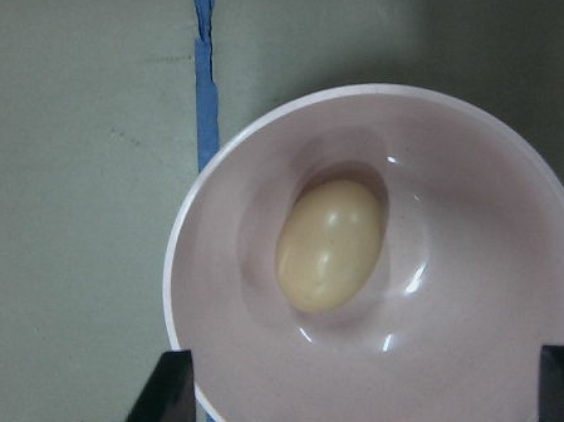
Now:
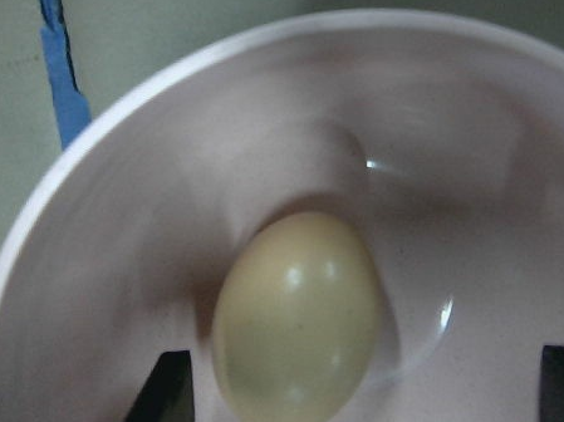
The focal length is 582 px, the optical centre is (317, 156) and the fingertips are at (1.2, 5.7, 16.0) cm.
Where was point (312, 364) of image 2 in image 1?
[333, 268]
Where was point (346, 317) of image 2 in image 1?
[359, 246]
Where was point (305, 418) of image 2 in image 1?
[327, 305]
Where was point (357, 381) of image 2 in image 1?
[359, 288]
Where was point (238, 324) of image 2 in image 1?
[295, 236]
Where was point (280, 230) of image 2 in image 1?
[330, 188]
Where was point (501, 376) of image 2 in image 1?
[451, 306]
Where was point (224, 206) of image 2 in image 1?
[297, 169]
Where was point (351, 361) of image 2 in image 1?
[358, 272]
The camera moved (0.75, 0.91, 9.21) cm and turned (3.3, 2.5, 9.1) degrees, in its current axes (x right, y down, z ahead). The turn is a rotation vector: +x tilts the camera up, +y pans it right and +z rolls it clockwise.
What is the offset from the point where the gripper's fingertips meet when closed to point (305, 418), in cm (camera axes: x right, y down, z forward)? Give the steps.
Match in image 1: (327, 305)
Lens distortion: small
Corrected for the turn = (327, 305) rotated by (-3.3, -2.5, -9.1) degrees = (328, 340)
Disparity in y = 340 − 418 = -78 px
Pixels from centre = 340 − 156 = 184 px
Depth = (focal length × move down − pixels from centre × move ahead) ÷ disparity = (582 × 0.91 − 184 × 9.21) ÷ (-78) = (529.62 − 1694.64) ÷ (-78) = -1165.02 ÷ (-78) = 14.9 cm
Right of the camera = (x − centre x) × depth ÷ focal length = (305 − 317) × 14.9 ÷ 582 = -0.3 cm
Down from the camera = (y − centre y) × depth ÷ focal length = (418 − 156) × 14.9 ÷ 582 = 6.7 cm
Offset = (right, down, depth) − fingertips = (-0.3, 6.7, 14.9) − (1.2, 5.7, 16.0) = (-1.5, 1.0, -1.1) cm
If I closed now, would that point be between the fingertips? yes
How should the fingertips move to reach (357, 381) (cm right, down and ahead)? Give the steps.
Match in image 1: (359, 288)
Lens distortion: small
Corrected for the turn = (359, 288) rotated by (-3.3, -2.5, -9.1) degrees = (357, 317)
Disparity in y = 317 − 381 = -64 px
Pixels from centre = 317 − 156 = 161 px
Depth = (focal length × move down − pixels from centre × move ahead) ÷ disparity = (582 × 0.91 − 161 × 9.21) ÷ (-64) = (529.62 − 1482.81) ÷ (-64) = -953.19 ÷ (-64) = 14.9 cm
Right of the camera = (x − centre x) × depth ÷ focal length = (357 − 317) × 14.9 ÷ 582 = 1.0 cm
Down from the camera = (y − centre y) × depth ÷ focal length = (381 − 156) × 14.9 ÷ 582 = 5.8 cm
Offset = (right, down, depth) − fingertips = (1.0, 5.8, 14.9) − (1.2, 5.7, 16.0) = (-0.2, 0.1, -1.1) cm
If I closed now, would that point be between the fingertips? yes
